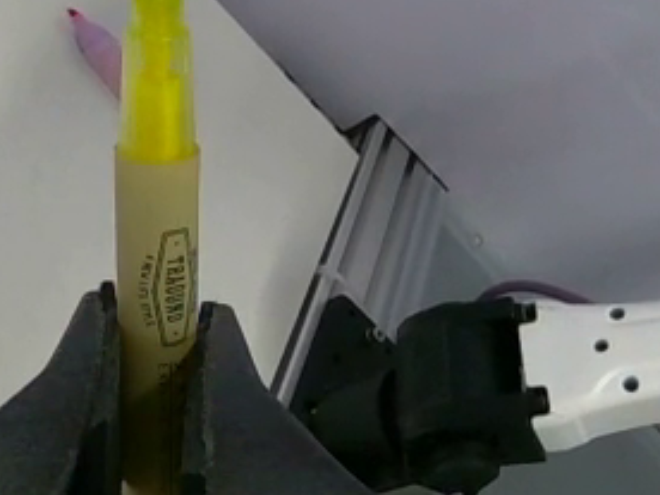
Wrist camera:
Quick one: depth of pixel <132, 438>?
12.8 cm.
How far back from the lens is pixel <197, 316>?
12.7 cm.
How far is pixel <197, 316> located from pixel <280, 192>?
51.6 cm.
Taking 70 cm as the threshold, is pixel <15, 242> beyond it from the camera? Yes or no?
No.
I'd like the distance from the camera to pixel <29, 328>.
45.0 cm.
